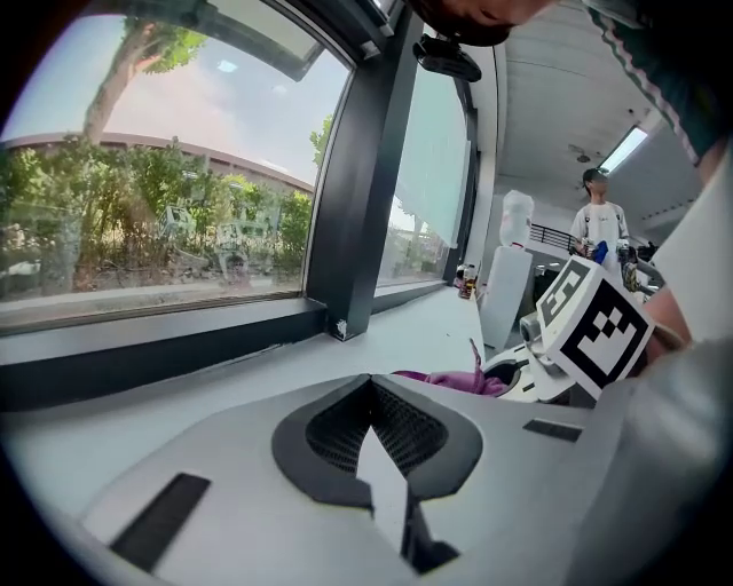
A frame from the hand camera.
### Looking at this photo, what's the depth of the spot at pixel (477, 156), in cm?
198.4 centimetres

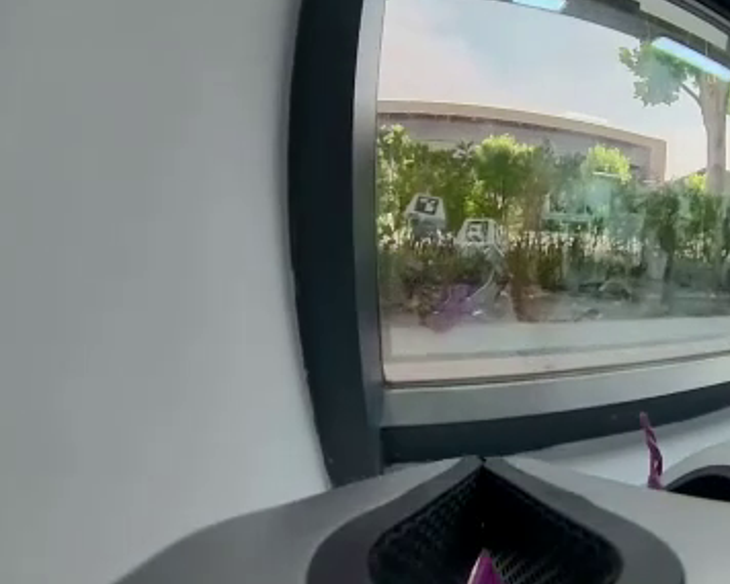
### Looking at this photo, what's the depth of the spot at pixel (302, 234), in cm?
21.6 centimetres

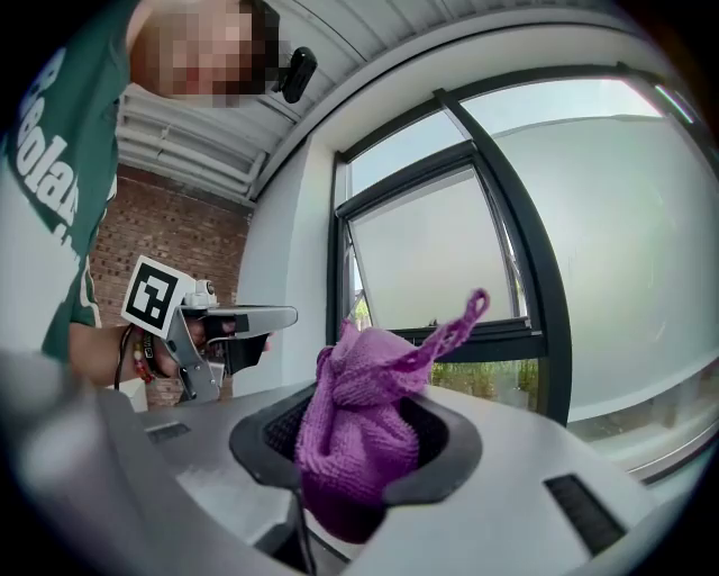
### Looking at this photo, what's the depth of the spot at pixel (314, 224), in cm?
89.2 centimetres

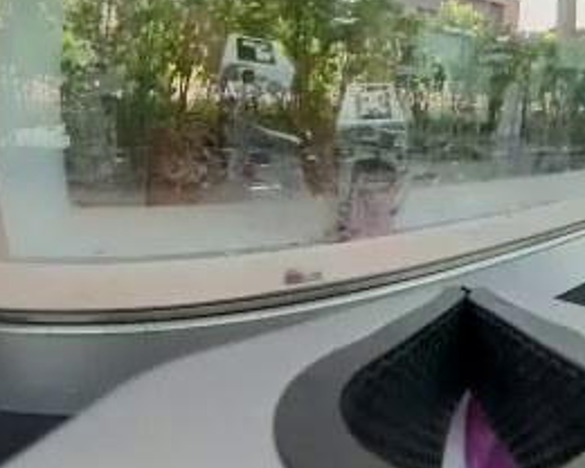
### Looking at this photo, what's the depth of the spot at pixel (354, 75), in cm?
22.3 centimetres

